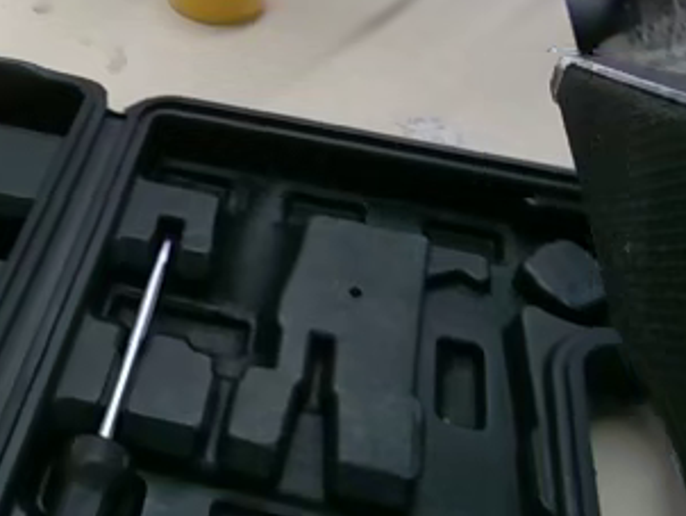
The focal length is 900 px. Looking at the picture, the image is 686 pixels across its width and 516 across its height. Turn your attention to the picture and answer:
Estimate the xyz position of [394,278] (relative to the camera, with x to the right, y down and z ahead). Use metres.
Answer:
(0.014, 0.006, 0.276)

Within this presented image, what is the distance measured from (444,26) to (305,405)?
235mm

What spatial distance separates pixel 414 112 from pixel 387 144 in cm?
7.5

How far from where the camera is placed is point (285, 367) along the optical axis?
0.25m

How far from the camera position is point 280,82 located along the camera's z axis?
0.37 m

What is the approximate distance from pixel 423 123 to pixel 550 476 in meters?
0.17

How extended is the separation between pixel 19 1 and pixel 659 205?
36.0 centimetres

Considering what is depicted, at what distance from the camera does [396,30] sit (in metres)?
0.41

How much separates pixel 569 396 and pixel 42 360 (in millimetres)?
141

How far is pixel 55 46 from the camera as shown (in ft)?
1.19

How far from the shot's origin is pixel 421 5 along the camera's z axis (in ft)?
1.42

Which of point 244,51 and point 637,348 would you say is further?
point 244,51

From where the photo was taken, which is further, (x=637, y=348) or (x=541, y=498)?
(x=541, y=498)

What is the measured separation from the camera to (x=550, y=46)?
1.397ft

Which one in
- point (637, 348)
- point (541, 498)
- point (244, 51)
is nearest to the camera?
point (637, 348)

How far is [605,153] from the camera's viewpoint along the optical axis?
0.309ft

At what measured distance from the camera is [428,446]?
255 millimetres

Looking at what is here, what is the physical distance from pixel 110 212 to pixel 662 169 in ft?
0.67

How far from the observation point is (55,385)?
226mm

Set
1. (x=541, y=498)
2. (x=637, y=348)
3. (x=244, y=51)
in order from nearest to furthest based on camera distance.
1. (x=637, y=348)
2. (x=541, y=498)
3. (x=244, y=51)

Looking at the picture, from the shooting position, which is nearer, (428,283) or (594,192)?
(594,192)

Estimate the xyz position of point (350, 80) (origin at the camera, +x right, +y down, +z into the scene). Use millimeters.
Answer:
(3, -76, 382)

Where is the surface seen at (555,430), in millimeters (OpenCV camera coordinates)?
(54, 45, 251)
